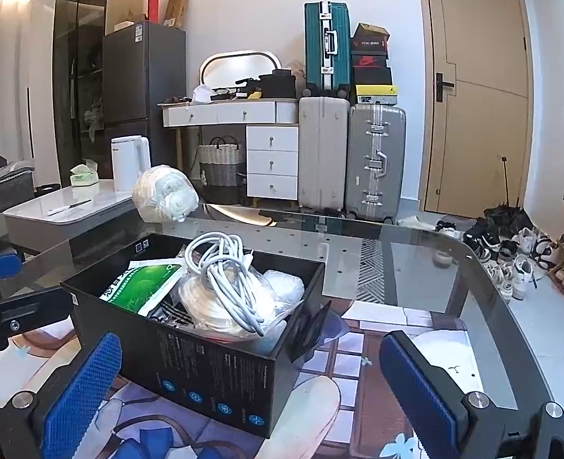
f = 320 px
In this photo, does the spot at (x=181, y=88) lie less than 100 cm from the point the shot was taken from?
No

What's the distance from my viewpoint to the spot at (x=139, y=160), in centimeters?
115.4 cm

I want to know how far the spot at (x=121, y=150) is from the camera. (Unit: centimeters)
111.8 cm

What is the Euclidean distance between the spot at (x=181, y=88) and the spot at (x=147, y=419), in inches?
103.8 in

